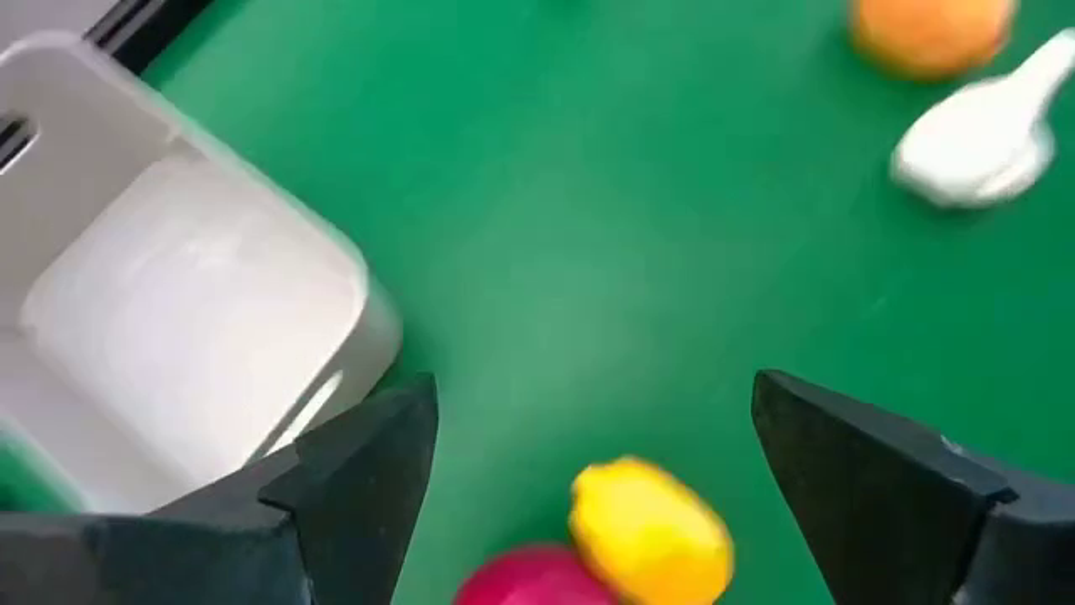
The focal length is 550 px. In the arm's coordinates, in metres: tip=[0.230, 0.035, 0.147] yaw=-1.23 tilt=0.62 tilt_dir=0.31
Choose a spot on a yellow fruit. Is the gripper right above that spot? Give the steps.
Yellow fruit: at (652, 530)
Going straight down, the gripper lands at: (558, 435)
Offset right in the image ≈ 0.034 m
Offset up in the image ≈ -0.038 m
Image right, in the arm's axes = (cos(yaw), sin(yaw)) = (cos(-1.23), sin(-1.23)) = (0.334, -0.942)
Image up, in the arm's axes = (-sin(yaw), cos(yaw)) = (0.942, 0.334)
Move = offset right × image right + offset up × image up = 0.034 × (0.334, -0.942) + (-0.038) × (0.942, 0.334) = (-0.024, -0.045) m
Goal = tip + move = (0.230, 0.035) + (-0.024, -0.045) = (0.206, -0.010) m
Length of the move = √((-0.024)² + (-0.045)²) = 0.051 m
Lined up (within 0.02 m)? 0.051 ≥ 0.02, so no
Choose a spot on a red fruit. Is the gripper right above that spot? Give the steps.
Red fruit: at (529, 577)
Going straight down, the gripper lands at: (558, 435)
Offset right in the image ≈ -0.014 m
Offset up in the image ≈ -0.054 m
Image right, in the arm's axes = (cos(yaw), sin(yaw)) = (cos(-1.23), sin(-1.23)) = (0.334, -0.942)
Image up, in the arm's axes = (-sin(yaw), cos(yaw)) = (0.942, 0.334)
Move = offset right × image right + offset up × image up = -0.014 × (0.334, -0.942) + (-0.054) × (0.942, 0.334) = (-0.056, -0.005) m
Goal = tip + move = (0.230, 0.035) + (-0.056, -0.005) = (0.174, 0.030) m
Length of the move = √((-0.056)² + (-0.005)²) = 0.056 m
Lined up (within 0.02 m)? 0.056 ≥ 0.02, so no
